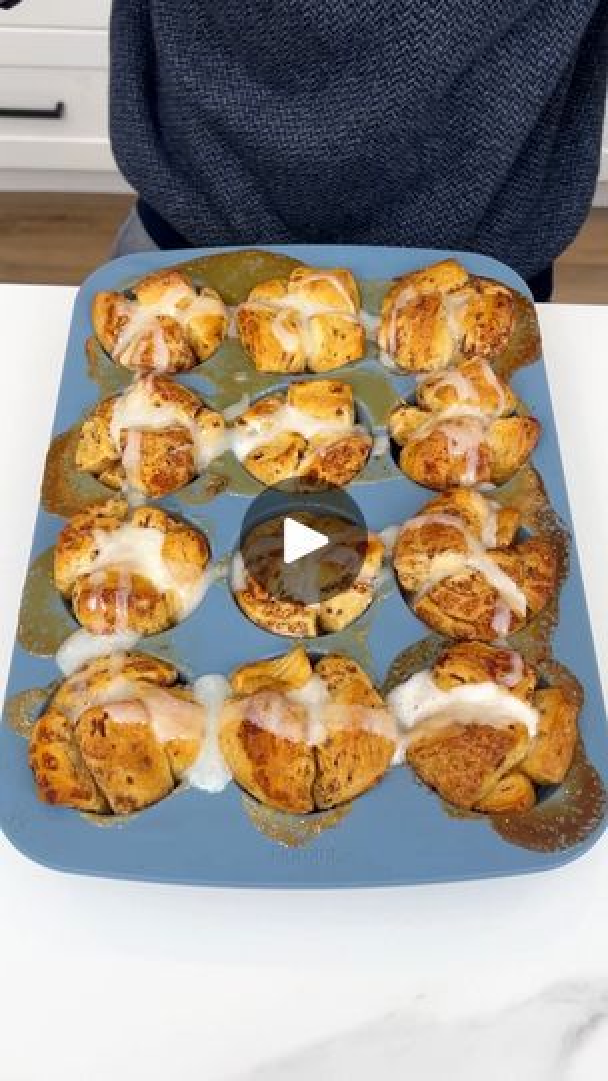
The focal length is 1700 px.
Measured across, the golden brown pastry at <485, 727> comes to 83 mm.
